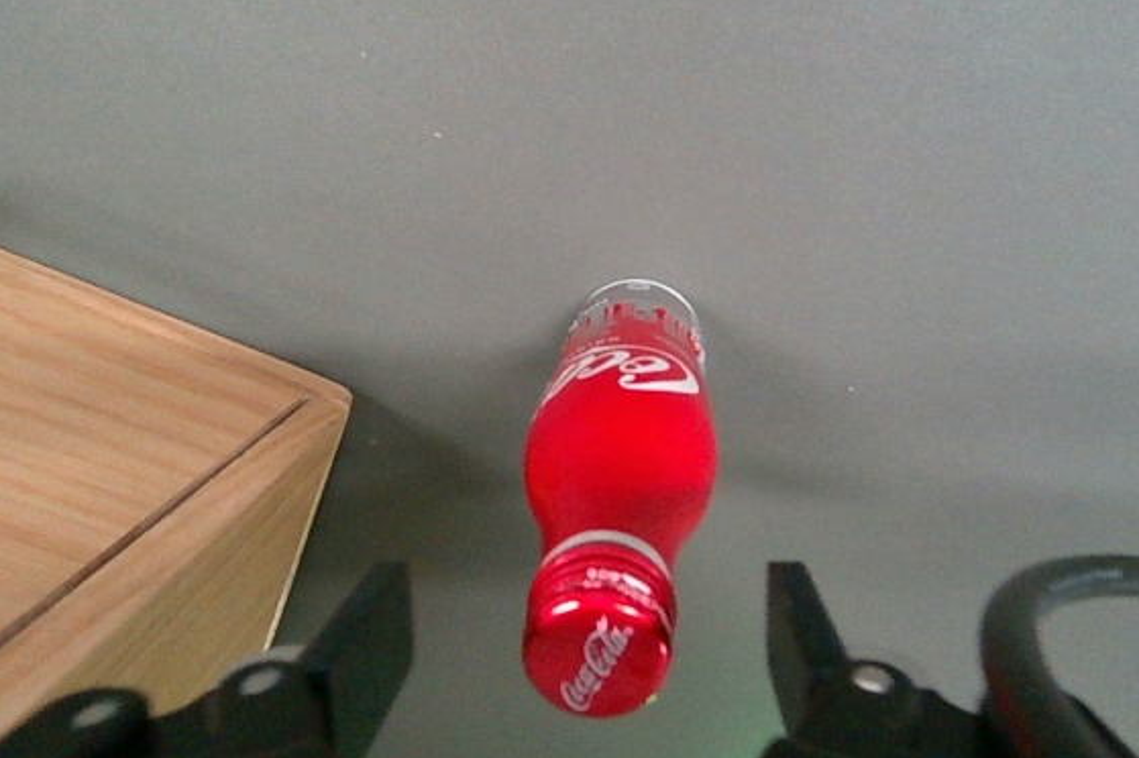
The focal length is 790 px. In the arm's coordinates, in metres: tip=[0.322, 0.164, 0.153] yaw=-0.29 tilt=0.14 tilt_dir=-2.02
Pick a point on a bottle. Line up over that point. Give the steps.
Bottle: pixel (620, 467)
Where the gripper would land: (577, 590)
Gap right in the picture ≈ 0.008 m
Gap up in the picture ≈ 0.013 m
Picture right, in the arm's axes = (cos(yaw), sin(yaw)) = (cos(-0.29), sin(-0.29)) = (0.958, -0.286)
Picture up, in the arm's axes = (-sin(yaw), cos(yaw)) = (0.286, 0.958)
Move = gap right × picture right + gap up × picture up = 0.008 × (0.958, -0.286) + 0.013 × (0.286, 0.958) = (0.011, 0.010) m
Goal = tip + move = (0.322, 0.164) + (0.011, 0.010) = (0.333, 0.174) m
Length of the move = √(0.011² + 0.010²) = 0.015 m
Already lined up (within 0.02 m)? 0.015 < 0.02, so yes
